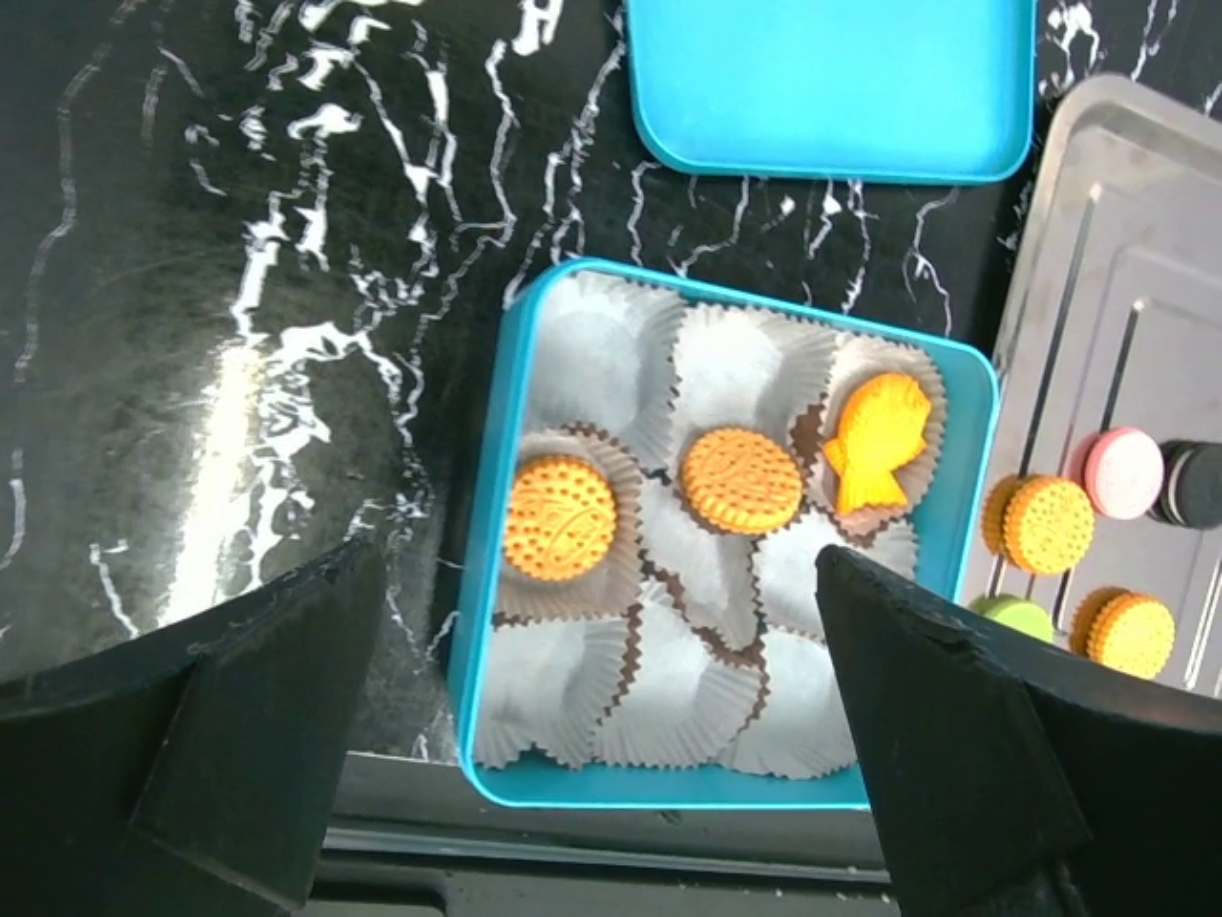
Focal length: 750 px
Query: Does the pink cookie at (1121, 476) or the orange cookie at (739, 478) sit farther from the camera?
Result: pink cookie
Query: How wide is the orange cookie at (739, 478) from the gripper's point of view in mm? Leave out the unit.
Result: 47
